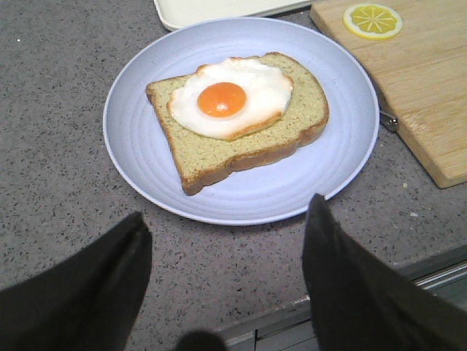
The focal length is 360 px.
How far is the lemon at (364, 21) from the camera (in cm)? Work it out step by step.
Physical size: about 5.8 cm
Opposite edges: (343, 21), (401, 21)
Apparent size = 401 - 343 = 58 px
Distance = focal length * physical size / apparent size = 360 * 5.8 / 58 = 36.0 cm
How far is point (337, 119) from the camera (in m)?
0.312
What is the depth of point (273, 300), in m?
0.236
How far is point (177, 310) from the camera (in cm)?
23.5
